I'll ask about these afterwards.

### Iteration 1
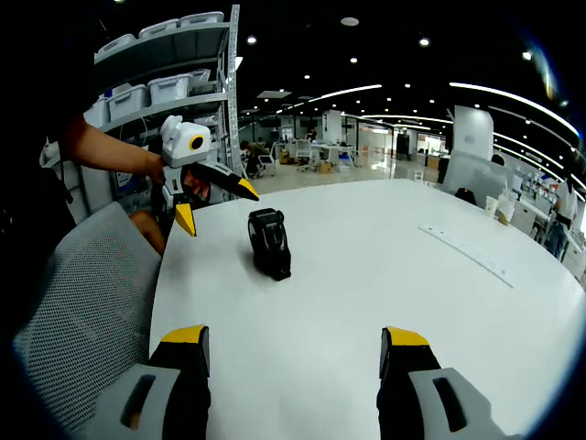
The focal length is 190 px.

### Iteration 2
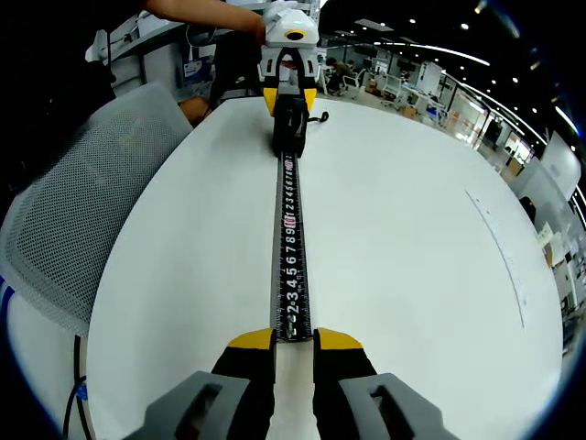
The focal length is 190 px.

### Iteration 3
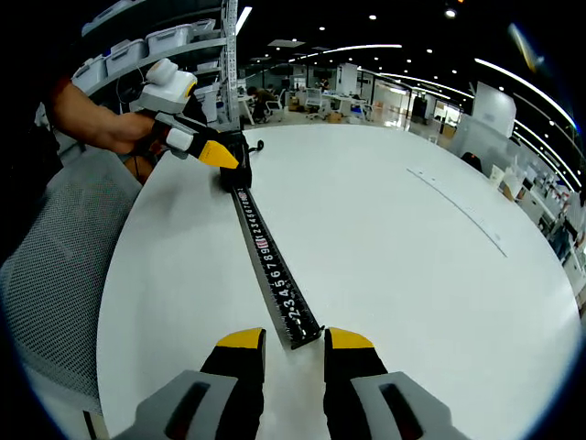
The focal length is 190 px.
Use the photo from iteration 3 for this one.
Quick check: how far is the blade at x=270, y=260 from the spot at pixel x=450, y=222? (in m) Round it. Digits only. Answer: 0.3
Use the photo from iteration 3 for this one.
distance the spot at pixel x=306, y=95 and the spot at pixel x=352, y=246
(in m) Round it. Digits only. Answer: 5.2
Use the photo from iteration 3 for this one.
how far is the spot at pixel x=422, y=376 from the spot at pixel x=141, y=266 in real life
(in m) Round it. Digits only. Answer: 0.3
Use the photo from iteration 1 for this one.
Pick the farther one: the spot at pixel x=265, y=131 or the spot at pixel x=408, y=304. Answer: spot at pixel x=265, y=131
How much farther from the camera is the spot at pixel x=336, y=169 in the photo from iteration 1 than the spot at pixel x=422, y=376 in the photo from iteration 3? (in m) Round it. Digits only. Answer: 4.4
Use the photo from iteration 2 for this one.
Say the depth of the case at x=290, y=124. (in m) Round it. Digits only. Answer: 0.2
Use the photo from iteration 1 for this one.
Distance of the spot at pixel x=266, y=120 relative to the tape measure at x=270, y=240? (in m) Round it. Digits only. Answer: 5.8
